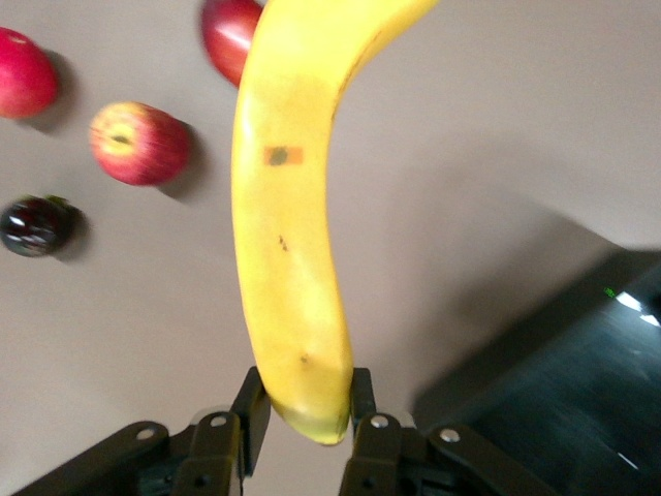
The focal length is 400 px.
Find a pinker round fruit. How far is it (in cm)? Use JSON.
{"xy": [28, 78], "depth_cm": 36.0}
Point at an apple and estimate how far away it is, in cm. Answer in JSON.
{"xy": [140, 145], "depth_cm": 32.4}
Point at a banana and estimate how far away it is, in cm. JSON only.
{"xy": [311, 47], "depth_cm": 10.9}
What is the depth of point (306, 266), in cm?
12.3
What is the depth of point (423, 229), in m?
0.348
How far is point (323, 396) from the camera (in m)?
0.135
